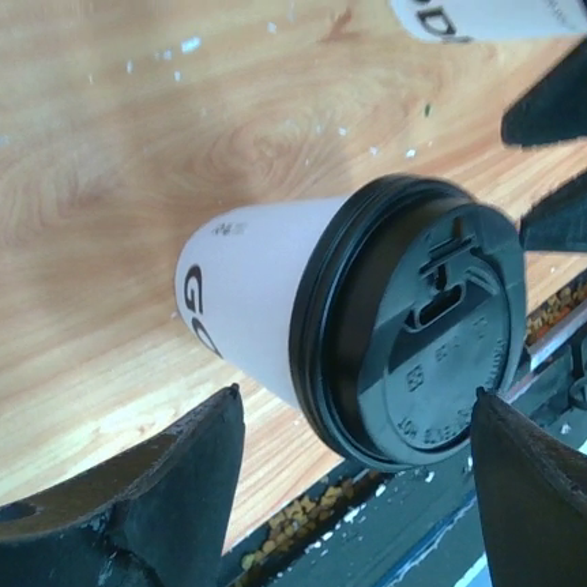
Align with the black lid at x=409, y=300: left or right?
right
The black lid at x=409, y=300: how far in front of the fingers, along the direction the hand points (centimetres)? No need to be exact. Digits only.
2
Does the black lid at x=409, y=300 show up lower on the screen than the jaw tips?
no
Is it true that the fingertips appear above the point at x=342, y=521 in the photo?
yes
